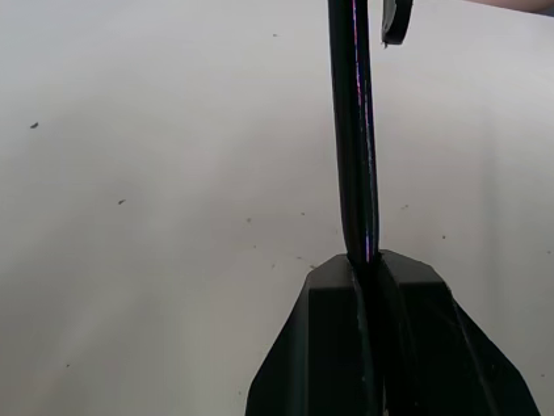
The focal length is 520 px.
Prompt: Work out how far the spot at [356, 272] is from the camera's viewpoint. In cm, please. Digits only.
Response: 9.1

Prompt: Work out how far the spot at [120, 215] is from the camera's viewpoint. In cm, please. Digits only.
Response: 26.4

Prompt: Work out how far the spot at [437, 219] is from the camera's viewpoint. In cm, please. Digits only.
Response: 27.6

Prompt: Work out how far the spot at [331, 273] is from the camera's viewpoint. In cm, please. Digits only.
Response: 8.7

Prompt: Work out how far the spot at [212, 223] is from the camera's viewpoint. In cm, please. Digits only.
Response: 26.3

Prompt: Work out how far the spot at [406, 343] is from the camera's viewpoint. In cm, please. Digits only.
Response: 6.6

